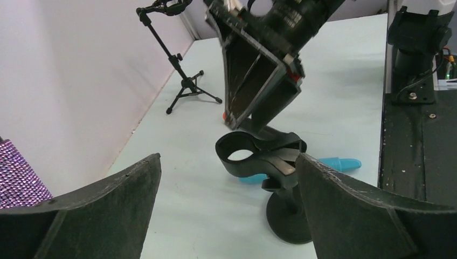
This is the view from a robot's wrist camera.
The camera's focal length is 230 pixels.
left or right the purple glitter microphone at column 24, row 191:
Left.
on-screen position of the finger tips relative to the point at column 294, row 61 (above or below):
Below.
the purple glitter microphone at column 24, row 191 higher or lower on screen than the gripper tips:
Lower.
